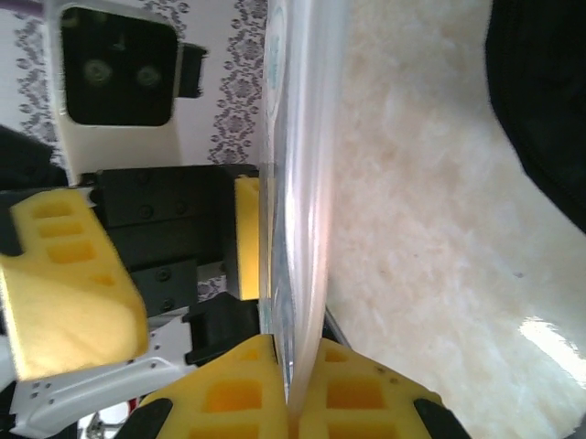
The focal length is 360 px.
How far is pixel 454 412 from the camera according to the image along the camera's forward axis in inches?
10.27

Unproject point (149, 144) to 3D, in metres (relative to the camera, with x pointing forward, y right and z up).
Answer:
(0.157, -0.063, 0.035)

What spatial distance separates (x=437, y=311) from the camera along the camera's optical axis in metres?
0.282

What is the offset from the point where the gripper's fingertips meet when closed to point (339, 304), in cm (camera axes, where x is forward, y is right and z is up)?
(31.7, 5.2, -5.7)

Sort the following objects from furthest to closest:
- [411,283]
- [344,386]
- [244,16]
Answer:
1. [244,16]
2. [411,283]
3. [344,386]

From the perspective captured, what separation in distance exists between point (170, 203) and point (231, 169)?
0.031m

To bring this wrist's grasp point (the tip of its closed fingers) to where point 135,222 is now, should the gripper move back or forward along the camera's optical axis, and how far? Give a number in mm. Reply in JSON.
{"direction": "forward", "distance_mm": 58}

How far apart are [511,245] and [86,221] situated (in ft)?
0.778

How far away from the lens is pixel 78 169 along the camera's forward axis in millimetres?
150

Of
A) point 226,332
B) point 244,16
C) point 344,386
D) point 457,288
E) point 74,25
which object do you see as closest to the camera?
point 344,386

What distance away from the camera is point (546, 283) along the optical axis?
0.210m

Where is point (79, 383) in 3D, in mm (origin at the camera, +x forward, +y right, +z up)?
(362, -217, -163)

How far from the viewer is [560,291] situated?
0.663 ft

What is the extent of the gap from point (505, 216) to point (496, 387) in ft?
0.369

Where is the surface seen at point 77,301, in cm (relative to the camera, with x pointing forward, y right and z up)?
(8.6, -5.2, -1.9)

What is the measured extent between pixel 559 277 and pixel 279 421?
0.694 feet

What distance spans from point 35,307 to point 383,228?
0.991 feet

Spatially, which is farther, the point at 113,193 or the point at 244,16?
the point at 244,16

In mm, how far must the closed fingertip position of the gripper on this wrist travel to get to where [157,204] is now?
97

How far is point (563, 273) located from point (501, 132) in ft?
0.325

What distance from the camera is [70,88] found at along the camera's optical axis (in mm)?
128

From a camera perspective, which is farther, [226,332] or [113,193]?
[226,332]

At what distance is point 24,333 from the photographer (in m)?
0.086

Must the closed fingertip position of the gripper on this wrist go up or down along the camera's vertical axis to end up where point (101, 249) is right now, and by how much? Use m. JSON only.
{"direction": "up", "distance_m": 0.028}

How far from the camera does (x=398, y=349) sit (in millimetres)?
318

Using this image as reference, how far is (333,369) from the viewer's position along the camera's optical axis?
7.4 centimetres

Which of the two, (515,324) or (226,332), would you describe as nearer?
(515,324)
